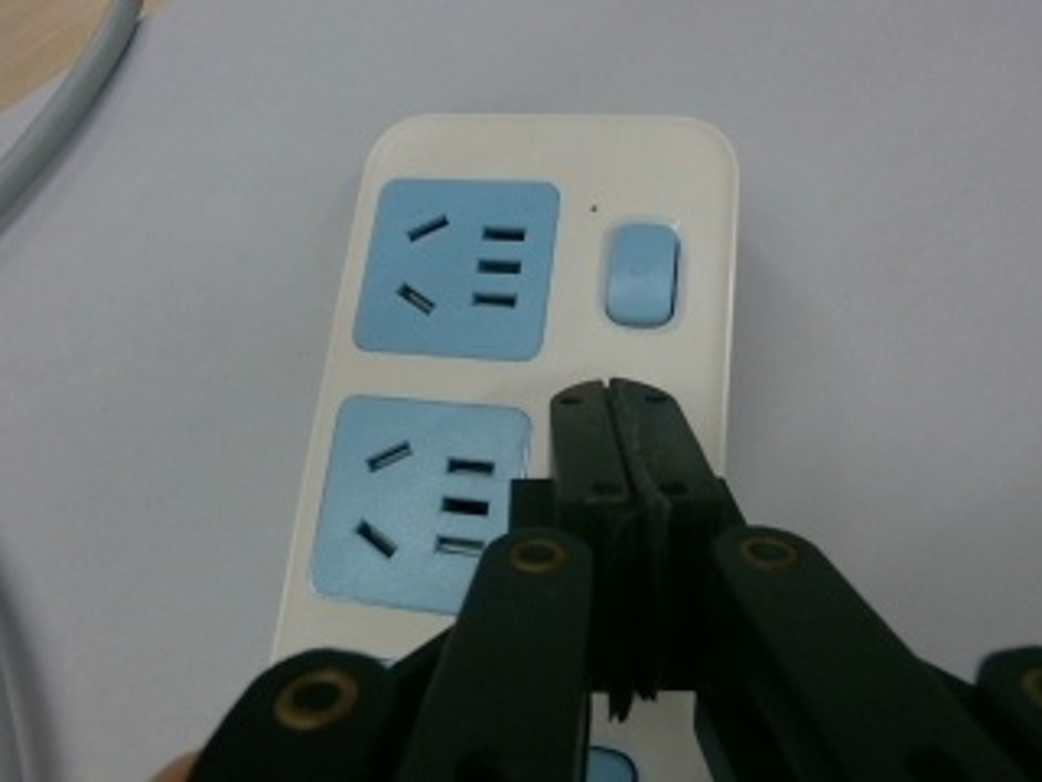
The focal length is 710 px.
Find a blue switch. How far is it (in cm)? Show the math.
Location: (636, 275)
Edge pixels: (643, 223), (643, 327)
Span in pixels = 327 - 223 = 104 px
True span ≈ 1.8 cm
Distance = focal length · true span / span in pixels = 710 · 1.8 / 104 = 12.3 cm
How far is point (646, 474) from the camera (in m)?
0.079
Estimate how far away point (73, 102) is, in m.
0.183
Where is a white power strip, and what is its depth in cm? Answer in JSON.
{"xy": [545, 343], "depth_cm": 11.9}
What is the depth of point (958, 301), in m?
0.141
